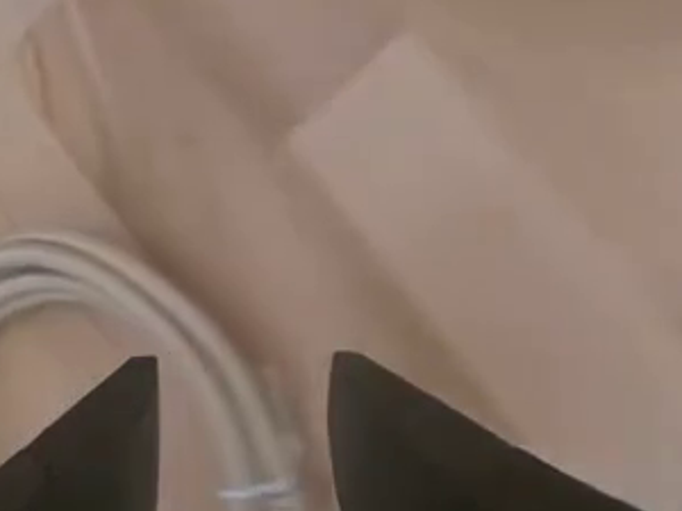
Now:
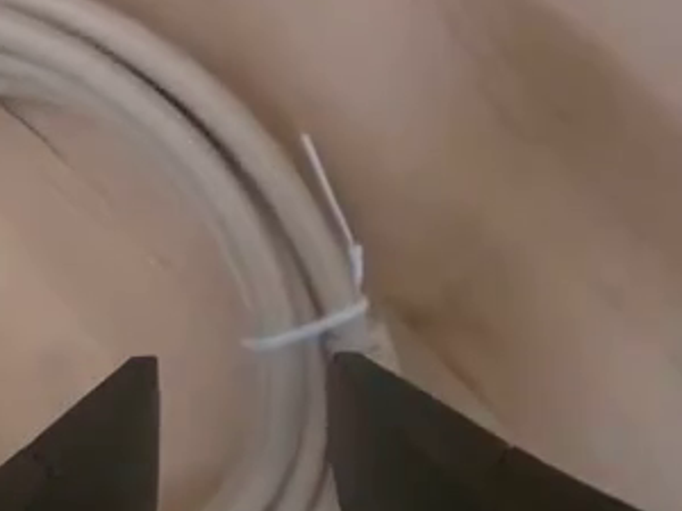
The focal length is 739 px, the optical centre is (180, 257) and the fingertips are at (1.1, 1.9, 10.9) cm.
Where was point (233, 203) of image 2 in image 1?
[210, 395]
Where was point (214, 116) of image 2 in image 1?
[205, 341]
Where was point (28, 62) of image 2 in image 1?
[105, 296]
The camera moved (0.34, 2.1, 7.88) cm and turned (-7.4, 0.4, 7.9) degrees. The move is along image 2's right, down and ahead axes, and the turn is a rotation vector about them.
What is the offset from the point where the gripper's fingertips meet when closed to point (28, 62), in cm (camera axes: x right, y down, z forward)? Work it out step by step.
In image 1: (105, 296)
Lens distortion: small
Without the rotation = (105, 296) rotated by (7.4, -0.4, -7.9) degrees = (99, 211)
Parallax in y = 211 - 62 = 149 px
Pixels from centre = 211 - 257 = -46 px
Depth = (focal length · move down - pixels from centre · move ahead) / parallax = (739 · 2.1 - (-46) · 7.88) / 149 = (1551.9 - (-362.48)) / 149 = 1914.38 / 149 = 12.8 cm
Right of the camera = (x - centre x) · depth / focal length = (28 - 180) · 12.8 / 739 = -2.6 cm
Down from the camera = (y - centre y) · depth / focal length = (62 - 257) · 12.8 / 739 = -3.4 cm
From the fingertips = (right, down, depth) - fingertips = (-2.6, -3.4, 12.8) - (1.1, 1.9, 10.9) = (-3.7, -5.3, 1.9) cm
Between the fingers? no
